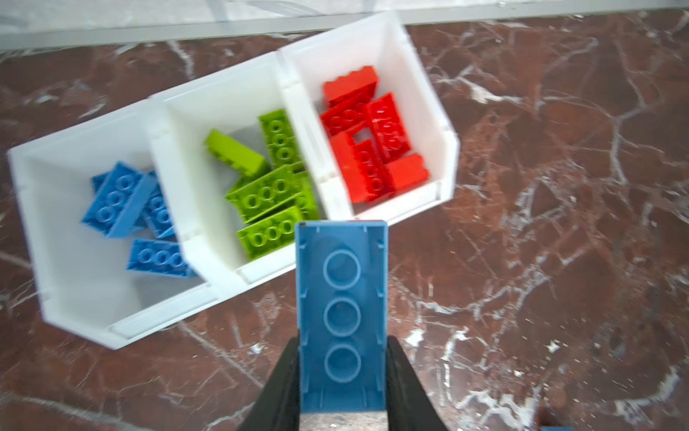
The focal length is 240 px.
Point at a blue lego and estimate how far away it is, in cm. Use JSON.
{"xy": [341, 249], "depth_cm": 8.4}
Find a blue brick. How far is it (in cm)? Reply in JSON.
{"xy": [113, 211], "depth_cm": 23.2}
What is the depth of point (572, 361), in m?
0.27
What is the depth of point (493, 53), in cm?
32.3
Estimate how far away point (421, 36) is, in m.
0.32
